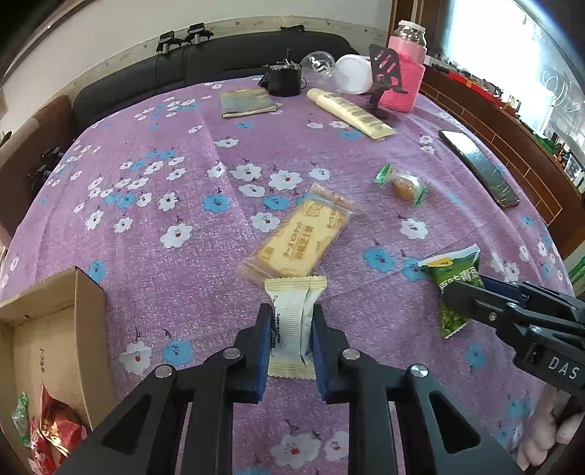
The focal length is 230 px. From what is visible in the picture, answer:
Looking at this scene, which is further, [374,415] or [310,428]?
[310,428]

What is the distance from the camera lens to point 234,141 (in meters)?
0.228

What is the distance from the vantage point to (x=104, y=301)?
12.3cm

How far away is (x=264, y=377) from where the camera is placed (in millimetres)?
78

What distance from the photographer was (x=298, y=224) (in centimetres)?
15.3

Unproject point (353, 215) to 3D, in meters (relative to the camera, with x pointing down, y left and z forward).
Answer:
(-0.029, -0.051, 0.171)

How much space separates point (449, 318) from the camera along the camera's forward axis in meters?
0.117

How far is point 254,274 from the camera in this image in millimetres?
138

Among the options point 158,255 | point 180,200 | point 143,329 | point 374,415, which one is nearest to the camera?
point 374,415

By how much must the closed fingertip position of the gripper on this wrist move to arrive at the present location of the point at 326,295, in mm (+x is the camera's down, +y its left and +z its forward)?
(-8, -23, 7)

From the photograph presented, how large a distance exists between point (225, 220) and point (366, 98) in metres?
0.366

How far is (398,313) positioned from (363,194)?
0.349 ft

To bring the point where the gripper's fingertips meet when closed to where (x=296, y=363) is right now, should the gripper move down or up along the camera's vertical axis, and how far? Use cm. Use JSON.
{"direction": "down", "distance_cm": 2.4}

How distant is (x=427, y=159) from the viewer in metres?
0.226

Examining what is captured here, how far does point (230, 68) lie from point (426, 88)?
3.454 ft

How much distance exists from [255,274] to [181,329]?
5.9 cm

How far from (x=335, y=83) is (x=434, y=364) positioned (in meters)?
0.436

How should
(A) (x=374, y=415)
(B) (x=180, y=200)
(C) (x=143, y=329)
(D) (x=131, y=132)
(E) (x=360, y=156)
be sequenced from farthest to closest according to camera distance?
(D) (x=131, y=132)
(E) (x=360, y=156)
(B) (x=180, y=200)
(C) (x=143, y=329)
(A) (x=374, y=415)

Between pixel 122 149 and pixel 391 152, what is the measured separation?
374 millimetres

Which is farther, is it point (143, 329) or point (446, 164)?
point (446, 164)

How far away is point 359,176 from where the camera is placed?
198 millimetres

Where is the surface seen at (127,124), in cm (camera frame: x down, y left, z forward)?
(-24.5, 31.0, 29.5)

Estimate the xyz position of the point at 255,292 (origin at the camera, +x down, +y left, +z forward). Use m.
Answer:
(0.025, 0.021, 0.136)

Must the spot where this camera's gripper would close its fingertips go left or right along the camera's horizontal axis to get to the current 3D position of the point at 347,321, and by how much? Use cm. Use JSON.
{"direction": "right", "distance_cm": 3.5}

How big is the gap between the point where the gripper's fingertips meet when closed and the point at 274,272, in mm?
24

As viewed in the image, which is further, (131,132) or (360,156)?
(131,132)

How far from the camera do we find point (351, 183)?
192 millimetres
